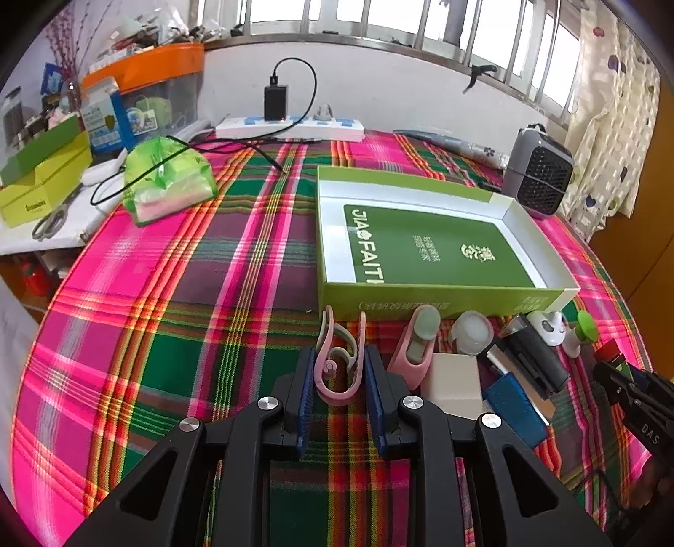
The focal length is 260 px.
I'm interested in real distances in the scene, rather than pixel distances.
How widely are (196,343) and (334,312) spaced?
0.085 m

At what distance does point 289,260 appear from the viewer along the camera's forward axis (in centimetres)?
18.8

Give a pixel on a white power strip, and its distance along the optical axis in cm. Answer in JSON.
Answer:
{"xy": [291, 128], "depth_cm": 36.5}

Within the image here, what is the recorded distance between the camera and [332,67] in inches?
17.73

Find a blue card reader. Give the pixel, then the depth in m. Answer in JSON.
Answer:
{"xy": [516, 410], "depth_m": 0.111}

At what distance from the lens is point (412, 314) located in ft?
0.477

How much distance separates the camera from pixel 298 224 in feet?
0.715

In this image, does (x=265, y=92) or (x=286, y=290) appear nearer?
(x=286, y=290)

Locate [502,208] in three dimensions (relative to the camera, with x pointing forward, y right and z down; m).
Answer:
(0.262, 0.206, -0.096)

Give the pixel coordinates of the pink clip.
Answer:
(339, 366)

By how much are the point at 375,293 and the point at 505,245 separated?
0.200 m

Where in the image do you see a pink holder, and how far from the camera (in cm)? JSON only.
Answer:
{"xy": [415, 349], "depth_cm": 12.9}

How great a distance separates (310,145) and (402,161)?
14.5 centimetres

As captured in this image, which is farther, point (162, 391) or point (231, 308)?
point (231, 308)

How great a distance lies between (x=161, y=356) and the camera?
12.7 cm

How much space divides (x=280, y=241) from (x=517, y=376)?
0.662 ft

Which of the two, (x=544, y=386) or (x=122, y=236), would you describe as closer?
(x=544, y=386)

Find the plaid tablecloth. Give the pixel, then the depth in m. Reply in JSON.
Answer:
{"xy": [177, 295], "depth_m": 0.157}

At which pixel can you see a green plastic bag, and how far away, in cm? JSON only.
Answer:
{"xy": [169, 185], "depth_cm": 18.6}

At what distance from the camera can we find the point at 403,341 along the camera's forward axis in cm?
13.1

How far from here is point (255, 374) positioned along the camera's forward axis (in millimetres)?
131

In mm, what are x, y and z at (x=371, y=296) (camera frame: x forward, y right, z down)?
(140, 20, 6)

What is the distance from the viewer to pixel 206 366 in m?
0.129
